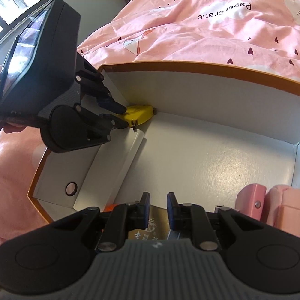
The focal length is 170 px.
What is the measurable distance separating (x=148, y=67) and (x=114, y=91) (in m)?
0.095

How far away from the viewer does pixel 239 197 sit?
0.531 feet

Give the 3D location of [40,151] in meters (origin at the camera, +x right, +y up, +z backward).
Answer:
(-0.203, -0.002, -0.273)

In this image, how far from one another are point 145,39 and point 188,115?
29.2 cm

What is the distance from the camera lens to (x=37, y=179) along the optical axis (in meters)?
0.184

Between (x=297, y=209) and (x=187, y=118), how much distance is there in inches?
8.10

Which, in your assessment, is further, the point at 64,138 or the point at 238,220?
the point at 64,138

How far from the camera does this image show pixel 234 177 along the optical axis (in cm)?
20.4

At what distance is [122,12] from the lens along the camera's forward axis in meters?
0.656

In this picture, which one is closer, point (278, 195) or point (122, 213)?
point (122, 213)

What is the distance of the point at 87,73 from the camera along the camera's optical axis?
0.625 feet

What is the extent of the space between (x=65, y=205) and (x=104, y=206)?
6.8cm

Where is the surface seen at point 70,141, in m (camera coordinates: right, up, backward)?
(-0.075, 0.008, -0.151)

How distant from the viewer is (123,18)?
1.809 feet

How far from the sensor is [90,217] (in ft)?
0.256

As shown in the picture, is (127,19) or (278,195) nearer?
(278,195)

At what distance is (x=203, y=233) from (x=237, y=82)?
0.155 m

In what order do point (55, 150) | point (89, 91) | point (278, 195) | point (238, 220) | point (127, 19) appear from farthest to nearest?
point (127, 19), point (89, 91), point (55, 150), point (278, 195), point (238, 220)

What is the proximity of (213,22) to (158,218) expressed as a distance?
50.1 cm

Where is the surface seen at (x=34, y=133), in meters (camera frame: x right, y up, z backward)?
(-0.223, 0.034, -0.278)

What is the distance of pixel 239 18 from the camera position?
1.012ft

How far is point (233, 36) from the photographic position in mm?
330

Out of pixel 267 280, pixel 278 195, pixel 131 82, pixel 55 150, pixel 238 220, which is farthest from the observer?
pixel 131 82
